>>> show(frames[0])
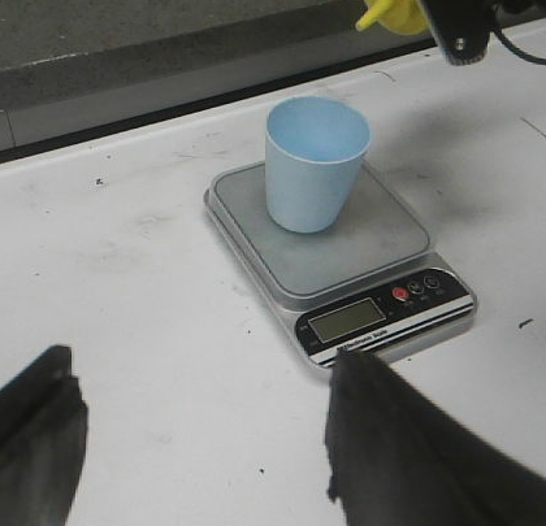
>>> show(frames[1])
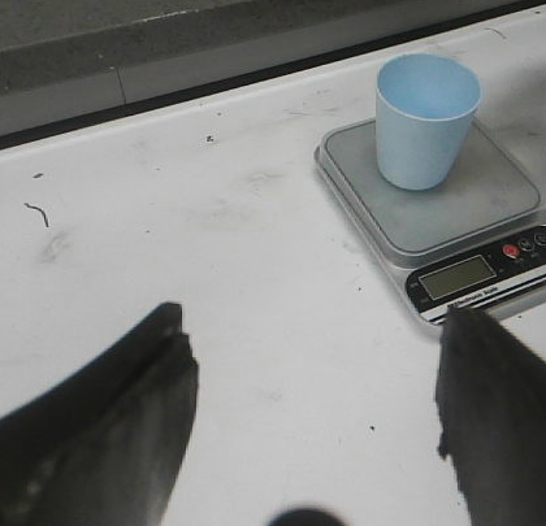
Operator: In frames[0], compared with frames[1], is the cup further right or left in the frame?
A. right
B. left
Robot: B
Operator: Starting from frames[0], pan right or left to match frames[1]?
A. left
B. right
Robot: A
